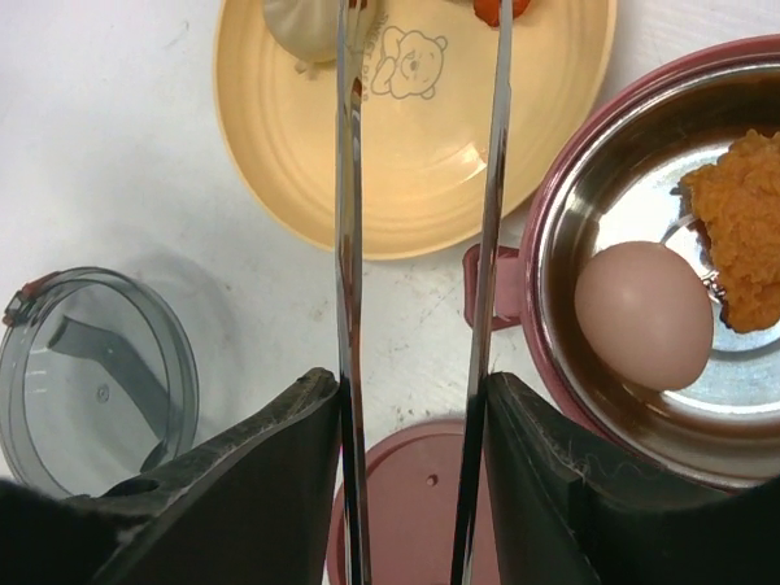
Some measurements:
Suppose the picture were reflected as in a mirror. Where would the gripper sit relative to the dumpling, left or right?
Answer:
left
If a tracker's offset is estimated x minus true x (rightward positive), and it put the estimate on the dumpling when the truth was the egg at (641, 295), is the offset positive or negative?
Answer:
negative
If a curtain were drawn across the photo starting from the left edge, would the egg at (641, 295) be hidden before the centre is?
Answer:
no
